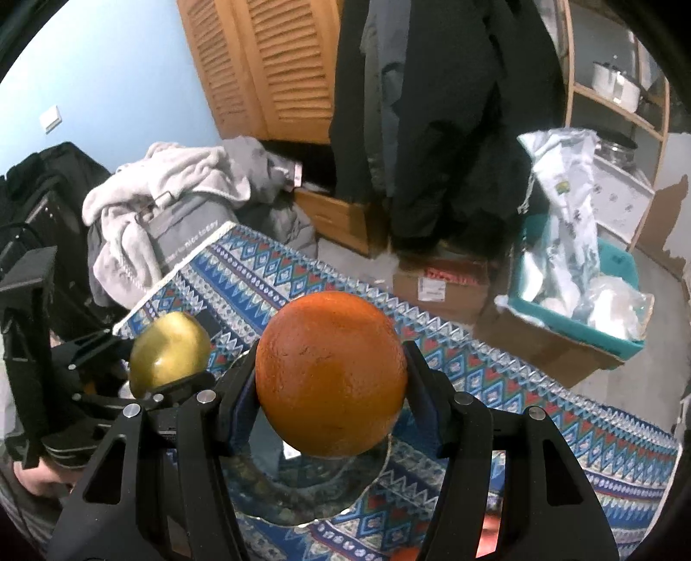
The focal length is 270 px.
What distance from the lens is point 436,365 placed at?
31.3 cm

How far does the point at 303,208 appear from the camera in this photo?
986 millimetres

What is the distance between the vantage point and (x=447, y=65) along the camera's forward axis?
0.300 metres

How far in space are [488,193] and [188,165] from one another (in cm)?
67.9

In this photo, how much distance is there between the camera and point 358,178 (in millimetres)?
597

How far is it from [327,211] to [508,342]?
70.2cm

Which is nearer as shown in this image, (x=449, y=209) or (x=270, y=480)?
(x=270, y=480)

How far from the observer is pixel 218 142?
40.60 inches

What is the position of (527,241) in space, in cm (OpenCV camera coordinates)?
(40.7, -8.1, 45.0)

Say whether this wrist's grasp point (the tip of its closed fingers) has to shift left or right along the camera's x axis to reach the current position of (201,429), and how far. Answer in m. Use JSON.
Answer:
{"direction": "left", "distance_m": 0.038}

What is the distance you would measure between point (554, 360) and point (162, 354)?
2.122ft

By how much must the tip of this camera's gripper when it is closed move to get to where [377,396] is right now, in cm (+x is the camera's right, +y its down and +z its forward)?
(1.3, 0.1, -5.1)

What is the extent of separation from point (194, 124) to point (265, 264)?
2.972 ft

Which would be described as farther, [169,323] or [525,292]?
[525,292]

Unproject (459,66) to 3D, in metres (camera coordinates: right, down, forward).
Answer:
(0.204, -0.347, 0.294)

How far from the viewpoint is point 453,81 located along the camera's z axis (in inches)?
12.32

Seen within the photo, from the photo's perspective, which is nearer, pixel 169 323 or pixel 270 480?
pixel 169 323

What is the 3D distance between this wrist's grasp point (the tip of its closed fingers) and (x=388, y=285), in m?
0.783

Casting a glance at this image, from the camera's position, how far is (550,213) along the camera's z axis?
347mm

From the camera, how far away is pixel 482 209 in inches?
19.54

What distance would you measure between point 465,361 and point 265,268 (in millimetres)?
371

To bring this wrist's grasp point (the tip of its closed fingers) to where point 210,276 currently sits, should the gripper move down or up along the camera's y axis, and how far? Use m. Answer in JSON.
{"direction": "up", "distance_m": 0.042}

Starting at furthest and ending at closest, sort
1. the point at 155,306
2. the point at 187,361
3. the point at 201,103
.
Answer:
the point at 201,103 → the point at 155,306 → the point at 187,361

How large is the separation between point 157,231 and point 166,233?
25 millimetres

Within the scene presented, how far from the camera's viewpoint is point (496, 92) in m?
0.313

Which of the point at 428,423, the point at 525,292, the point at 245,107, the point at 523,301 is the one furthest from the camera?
the point at 245,107

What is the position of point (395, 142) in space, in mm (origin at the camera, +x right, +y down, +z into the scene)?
(117, -264, 455)
